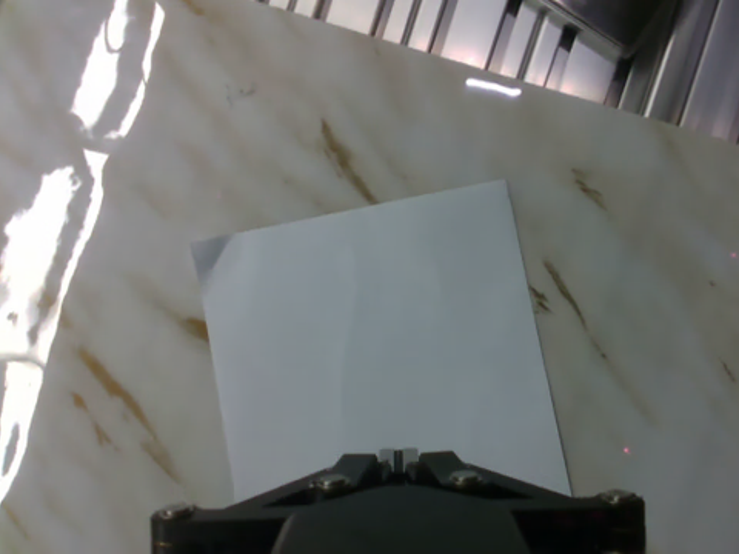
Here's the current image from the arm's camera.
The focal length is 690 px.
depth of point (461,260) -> about 44.2 centimetres
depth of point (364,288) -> about 45.0 centimetres
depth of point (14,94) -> about 48.3 centimetres
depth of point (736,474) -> about 41.7 centimetres
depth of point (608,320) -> about 42.9 centimetres
